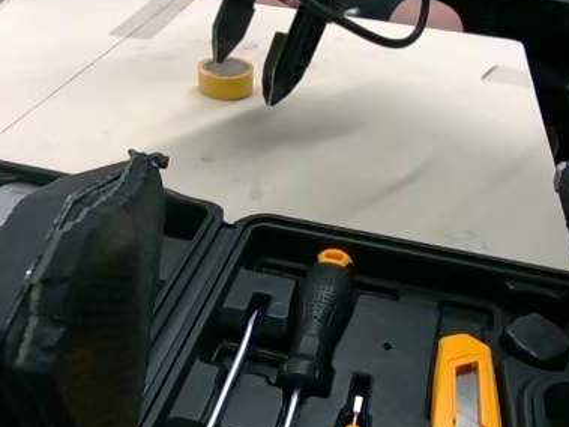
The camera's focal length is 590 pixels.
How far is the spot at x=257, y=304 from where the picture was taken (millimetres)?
278 mm
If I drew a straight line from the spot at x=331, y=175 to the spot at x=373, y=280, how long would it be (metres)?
0.134 m
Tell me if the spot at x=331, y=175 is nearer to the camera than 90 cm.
yes
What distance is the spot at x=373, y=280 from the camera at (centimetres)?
29.6 cm
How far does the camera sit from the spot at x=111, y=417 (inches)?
2.8 in
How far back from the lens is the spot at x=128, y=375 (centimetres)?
7.6 cm
